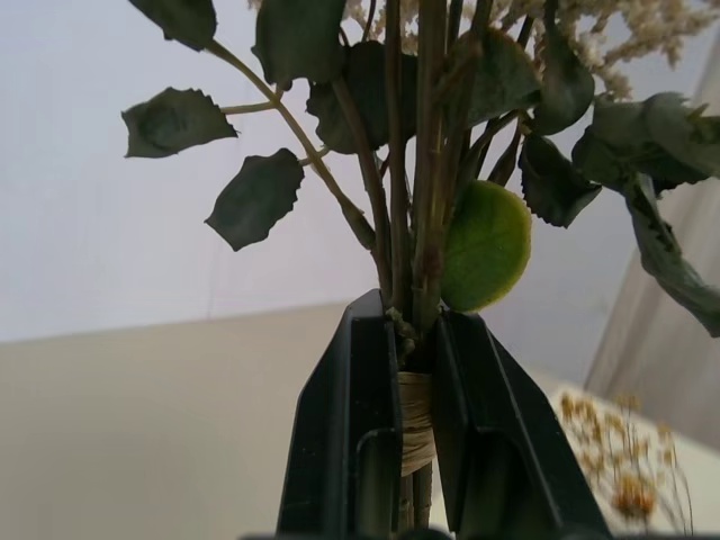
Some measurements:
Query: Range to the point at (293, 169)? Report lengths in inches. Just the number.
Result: 3.9
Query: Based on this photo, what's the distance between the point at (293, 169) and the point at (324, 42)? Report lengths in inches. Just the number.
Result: 1.1
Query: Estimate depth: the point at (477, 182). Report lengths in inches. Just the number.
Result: 3.3
